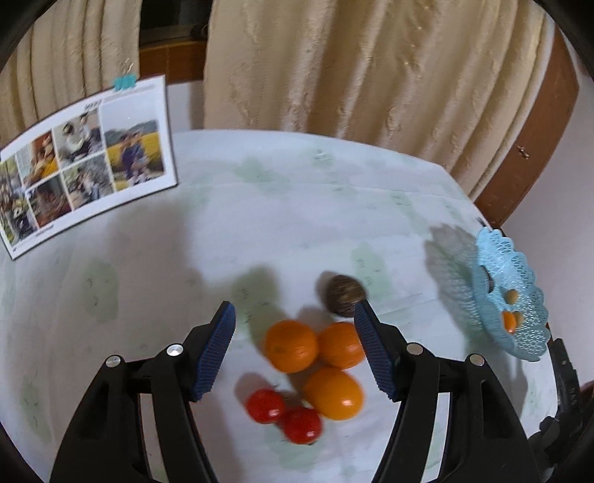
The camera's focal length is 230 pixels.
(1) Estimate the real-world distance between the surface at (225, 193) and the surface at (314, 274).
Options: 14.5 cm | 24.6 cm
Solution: 14.5 cm
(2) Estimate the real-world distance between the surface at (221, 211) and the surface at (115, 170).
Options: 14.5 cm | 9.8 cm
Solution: 14.5 cm
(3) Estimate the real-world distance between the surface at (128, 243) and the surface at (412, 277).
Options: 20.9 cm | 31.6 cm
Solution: 31.6 cm
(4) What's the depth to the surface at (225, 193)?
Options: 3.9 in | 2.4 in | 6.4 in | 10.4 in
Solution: 10.4 in
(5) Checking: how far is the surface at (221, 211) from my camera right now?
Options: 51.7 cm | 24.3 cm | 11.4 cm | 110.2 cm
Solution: 24.3 cm
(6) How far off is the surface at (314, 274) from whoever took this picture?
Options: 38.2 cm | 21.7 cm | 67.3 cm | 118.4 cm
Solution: 21.7 cm
